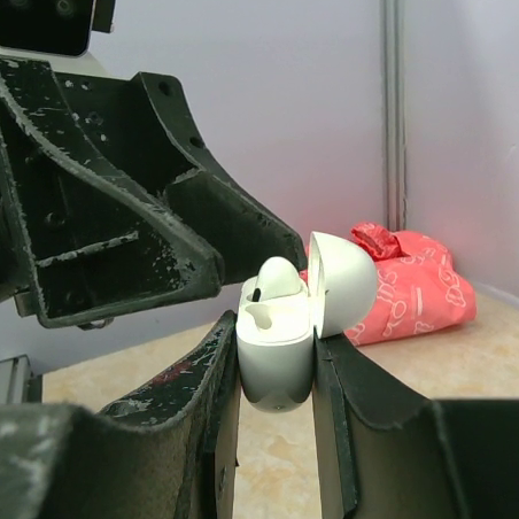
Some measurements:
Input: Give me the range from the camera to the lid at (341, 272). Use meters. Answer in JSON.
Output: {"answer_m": 0.114}
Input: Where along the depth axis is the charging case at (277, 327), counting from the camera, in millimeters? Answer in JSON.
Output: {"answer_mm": 116}
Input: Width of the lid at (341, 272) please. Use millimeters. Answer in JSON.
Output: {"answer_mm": 19}
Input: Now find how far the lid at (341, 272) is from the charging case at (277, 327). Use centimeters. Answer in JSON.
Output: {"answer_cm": 2.2}
